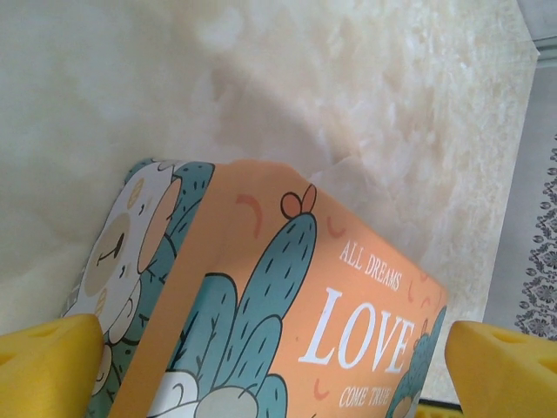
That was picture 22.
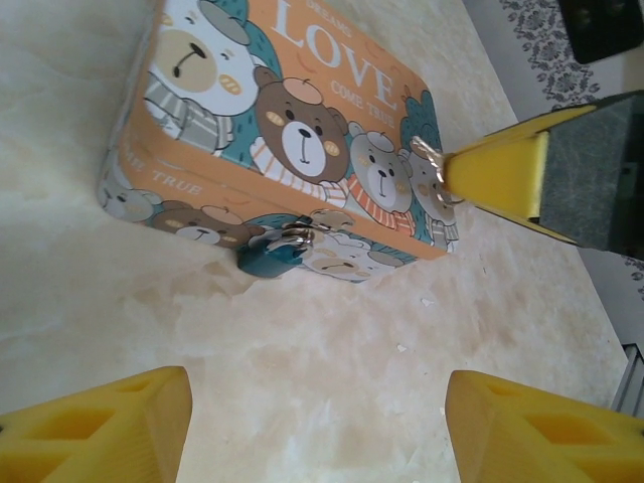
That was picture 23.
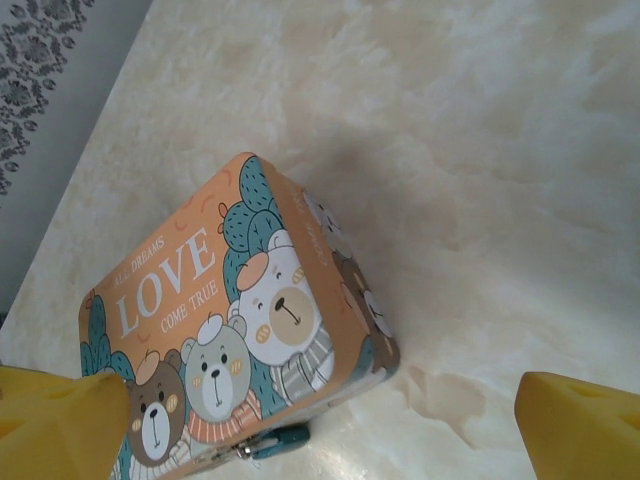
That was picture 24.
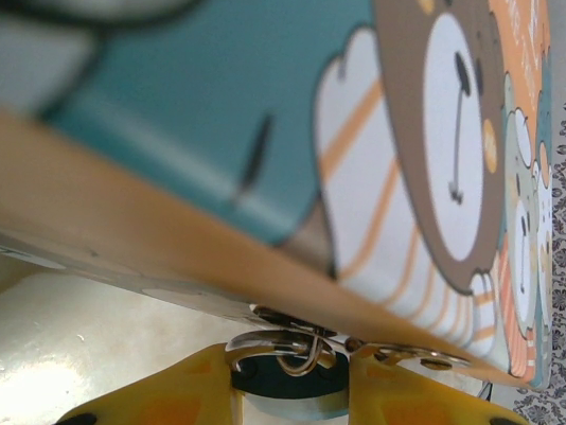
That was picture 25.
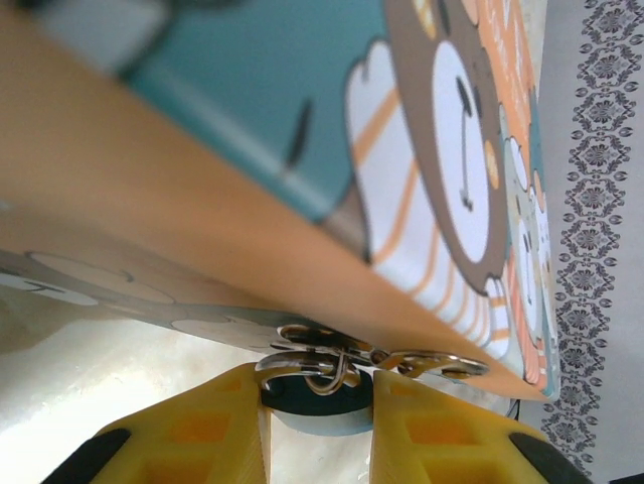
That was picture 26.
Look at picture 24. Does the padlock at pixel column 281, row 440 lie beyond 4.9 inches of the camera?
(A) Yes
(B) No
(A)
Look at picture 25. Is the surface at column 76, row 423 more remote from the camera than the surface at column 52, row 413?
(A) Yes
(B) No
(B)
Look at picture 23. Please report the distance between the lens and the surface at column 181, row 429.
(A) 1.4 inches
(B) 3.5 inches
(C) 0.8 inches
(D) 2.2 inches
(B)
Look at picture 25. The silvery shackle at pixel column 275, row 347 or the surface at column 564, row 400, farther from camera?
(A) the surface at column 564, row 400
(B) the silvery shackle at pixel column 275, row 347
(A)
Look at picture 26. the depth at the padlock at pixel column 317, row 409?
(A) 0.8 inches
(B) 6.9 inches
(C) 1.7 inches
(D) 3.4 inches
(D)
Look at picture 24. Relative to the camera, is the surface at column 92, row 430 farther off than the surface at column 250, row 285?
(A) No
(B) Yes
(A)
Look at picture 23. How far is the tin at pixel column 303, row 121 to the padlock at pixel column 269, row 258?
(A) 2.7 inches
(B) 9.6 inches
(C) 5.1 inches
(A)
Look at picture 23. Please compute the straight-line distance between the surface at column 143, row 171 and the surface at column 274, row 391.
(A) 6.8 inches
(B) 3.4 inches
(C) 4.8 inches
(C)
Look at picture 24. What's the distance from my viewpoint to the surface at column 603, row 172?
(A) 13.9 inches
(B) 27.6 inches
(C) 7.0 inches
(C)
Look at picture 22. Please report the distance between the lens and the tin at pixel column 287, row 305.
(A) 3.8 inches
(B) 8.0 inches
(A)
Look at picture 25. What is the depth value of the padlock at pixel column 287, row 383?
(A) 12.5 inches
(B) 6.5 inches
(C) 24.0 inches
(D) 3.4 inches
(D)
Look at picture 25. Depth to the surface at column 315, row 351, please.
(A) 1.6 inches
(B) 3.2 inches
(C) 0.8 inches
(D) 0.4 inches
(B)
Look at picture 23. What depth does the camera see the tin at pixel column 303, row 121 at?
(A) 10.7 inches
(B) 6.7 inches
(B)
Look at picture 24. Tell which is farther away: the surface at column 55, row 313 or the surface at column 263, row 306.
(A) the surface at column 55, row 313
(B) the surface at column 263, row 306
(A)
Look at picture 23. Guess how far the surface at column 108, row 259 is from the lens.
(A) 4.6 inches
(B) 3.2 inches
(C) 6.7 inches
(C)
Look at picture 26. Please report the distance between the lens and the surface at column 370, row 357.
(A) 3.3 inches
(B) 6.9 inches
(A)
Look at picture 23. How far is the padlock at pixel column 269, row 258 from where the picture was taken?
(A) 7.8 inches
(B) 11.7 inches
(A)
